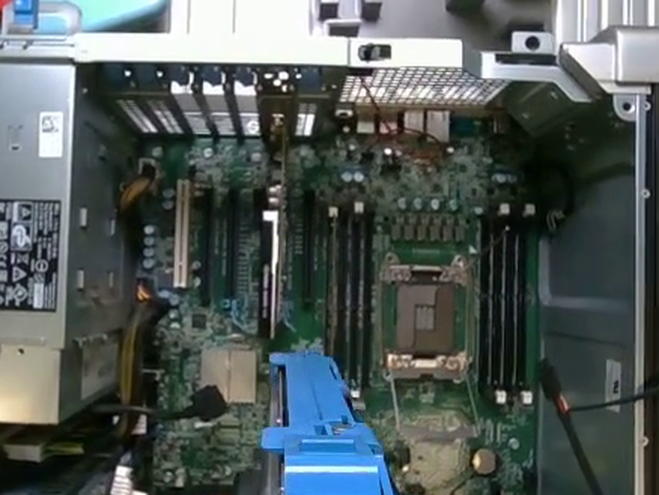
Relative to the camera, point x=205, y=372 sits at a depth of 18 inches.
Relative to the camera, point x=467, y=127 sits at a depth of 19 inches.
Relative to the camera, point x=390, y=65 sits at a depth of 14 inches.
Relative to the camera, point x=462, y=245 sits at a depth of 20 inches.
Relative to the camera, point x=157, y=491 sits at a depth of 18 inches.
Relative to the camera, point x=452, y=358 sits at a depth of 19 inches.
